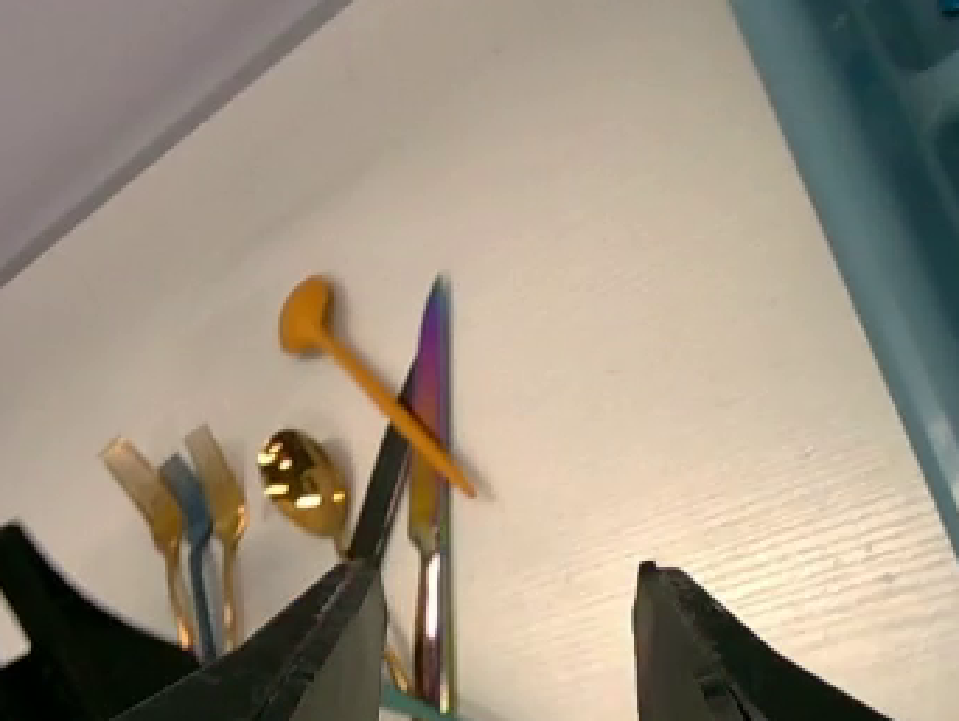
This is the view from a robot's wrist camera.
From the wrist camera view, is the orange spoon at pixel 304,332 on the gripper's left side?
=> yep
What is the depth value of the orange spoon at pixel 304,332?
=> approx. 0.535 metres
